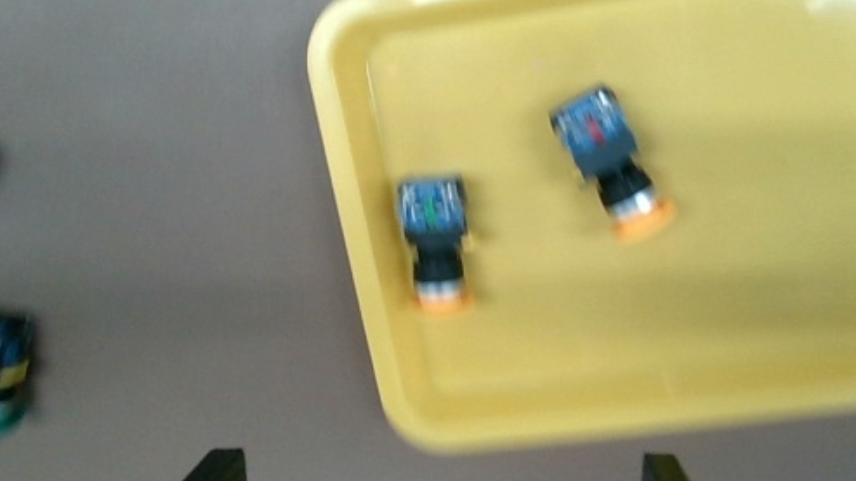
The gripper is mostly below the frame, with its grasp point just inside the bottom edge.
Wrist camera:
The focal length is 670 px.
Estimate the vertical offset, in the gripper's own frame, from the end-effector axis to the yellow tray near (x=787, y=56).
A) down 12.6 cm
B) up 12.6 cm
B)

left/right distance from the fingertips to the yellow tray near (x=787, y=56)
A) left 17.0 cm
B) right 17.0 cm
B)

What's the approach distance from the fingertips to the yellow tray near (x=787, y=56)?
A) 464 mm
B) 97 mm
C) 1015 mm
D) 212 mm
D)

